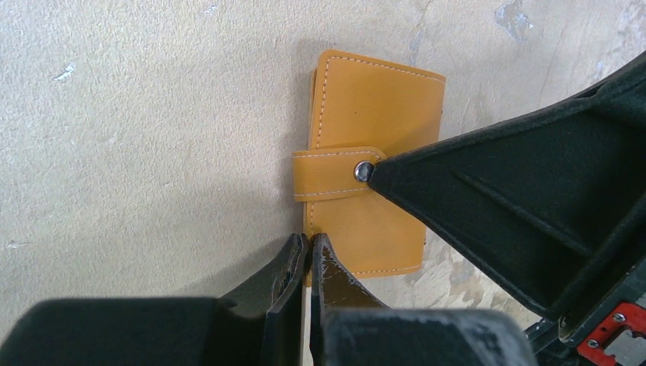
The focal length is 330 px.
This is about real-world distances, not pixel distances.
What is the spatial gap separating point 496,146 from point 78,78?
0.467ft

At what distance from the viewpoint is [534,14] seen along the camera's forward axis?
0.687 feet

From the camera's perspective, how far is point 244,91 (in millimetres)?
136

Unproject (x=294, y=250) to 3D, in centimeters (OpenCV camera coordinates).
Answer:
(-1.2, 2.3, 11.7)

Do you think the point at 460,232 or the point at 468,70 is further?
the point at 468,70

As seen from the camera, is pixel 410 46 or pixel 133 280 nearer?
pixel 133 280

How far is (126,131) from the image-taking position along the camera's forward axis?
11.9 cm

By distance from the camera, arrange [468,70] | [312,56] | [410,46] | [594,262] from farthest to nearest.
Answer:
[468,70], [410,46], [312,56], [594,262]

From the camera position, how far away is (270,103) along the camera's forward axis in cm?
14.2

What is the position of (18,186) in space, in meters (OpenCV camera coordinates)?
(-0.103, 0.000, 0.108)

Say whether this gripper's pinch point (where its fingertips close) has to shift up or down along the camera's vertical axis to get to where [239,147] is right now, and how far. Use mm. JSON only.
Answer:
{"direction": "up", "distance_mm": 41}

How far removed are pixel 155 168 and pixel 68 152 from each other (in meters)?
0.027

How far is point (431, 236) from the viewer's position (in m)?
0.204

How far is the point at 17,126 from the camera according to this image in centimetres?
10.5

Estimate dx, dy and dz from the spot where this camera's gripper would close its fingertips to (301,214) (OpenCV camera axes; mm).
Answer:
(-5, -11, 11)

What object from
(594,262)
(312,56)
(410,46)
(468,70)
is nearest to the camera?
(594,262)

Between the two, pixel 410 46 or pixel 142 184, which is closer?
pixel 142 184

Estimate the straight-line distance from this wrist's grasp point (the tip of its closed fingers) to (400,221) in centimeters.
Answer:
4.8

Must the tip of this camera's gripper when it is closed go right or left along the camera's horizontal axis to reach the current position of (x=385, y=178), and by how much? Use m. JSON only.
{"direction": "right", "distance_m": 0.031}

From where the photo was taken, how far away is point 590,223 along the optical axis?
0.309 feet

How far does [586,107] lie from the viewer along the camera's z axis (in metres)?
0.087

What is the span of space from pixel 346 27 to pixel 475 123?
10.4 cm

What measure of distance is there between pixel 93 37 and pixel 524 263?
0.163 meters

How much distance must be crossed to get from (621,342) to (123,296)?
0.161 m

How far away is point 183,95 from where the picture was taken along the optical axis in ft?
0.413

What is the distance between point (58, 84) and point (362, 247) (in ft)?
0.442

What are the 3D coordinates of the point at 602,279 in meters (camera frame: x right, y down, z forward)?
(0.074, 0.025, 0.087)
